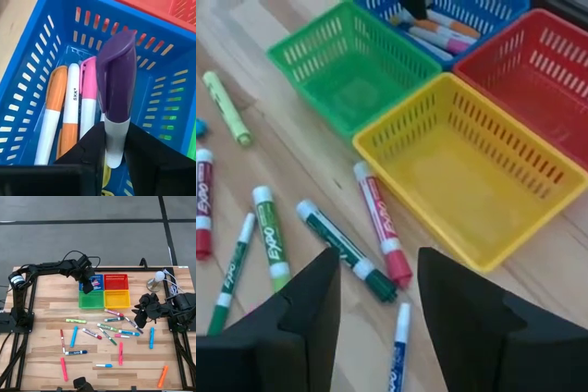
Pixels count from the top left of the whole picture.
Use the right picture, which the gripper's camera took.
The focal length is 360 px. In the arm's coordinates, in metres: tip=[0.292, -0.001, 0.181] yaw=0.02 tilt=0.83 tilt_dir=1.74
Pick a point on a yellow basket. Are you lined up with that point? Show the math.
Yellow basket: at (464, 176)
Spot straight below the gripper: (397, 327)
Error right in the picture ≈ 0.070 m
Error up in the picture ≈ 0.133 m
Picture right, in the arm's axes = (cos(yaw), sin(yaw)) = (cos(0.02), sin(0.02)) = (1.000, 0.020)
Picture up, in the arm's axes = (-sin(yaw), cos(yaw)) = (-0.020, 1.000)
Move = error right × picture right + error up × picture up = 0.070 × (1.000, 0.020) + 0.133 × (-0.020, 1.000) = (0.067, 0.134) m
New position = tip + move = (0.292, -0.001) + (0.067, 0.134) = (0.359, 0.133) m
Length of the move = √(0.067² + 0.134²) = 0.150 m
Lined up (within 0.02 m)? 0.150 ≥ 0.02, so no
